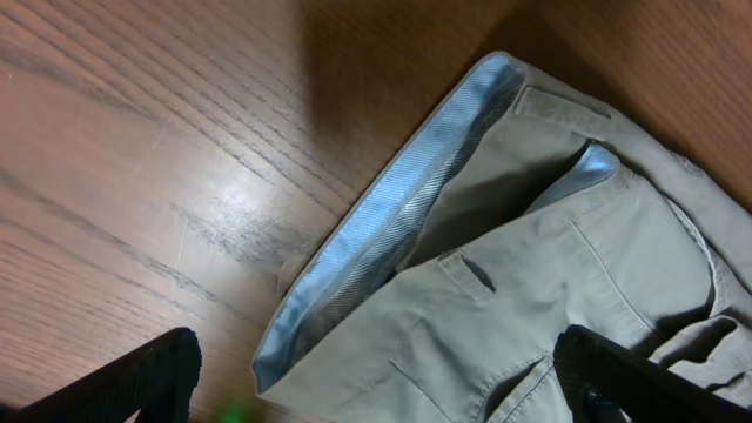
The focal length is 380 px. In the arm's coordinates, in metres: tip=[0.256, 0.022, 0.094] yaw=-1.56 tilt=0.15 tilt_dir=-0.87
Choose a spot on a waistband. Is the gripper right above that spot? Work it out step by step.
Waistband: at (389, 222)
Spot straight below the gripper: (354, 210)
Error right in the image ≈ 0.016 m
Error up in the image ≈ -0.005 m
Image right, in the arm's axes = (cos(yaw), sin(yaw)) = (cos(-1.56), sin(-1.56)) = (0.011, -1.000)
Image up, in the arm's axes = (-sin(yaw), cos(yaw)) = (1.000, 0.011)
Move = error right * image right + error up * image up = 0.016 * (0.011, -1.000) + (-0.005) * (1.000, 0.011) = (-0.005, -0.016) m
Target = tip + move = (0.256, 0.022) + (-0.005, -0.016) = (0.251, 0.006) m
Length of the move = sqrt((-0.005)^2 + (-0.016)^2) = 0.017 m
Lined up (within 0.02 m)? 0.017 < 0.02, so yes
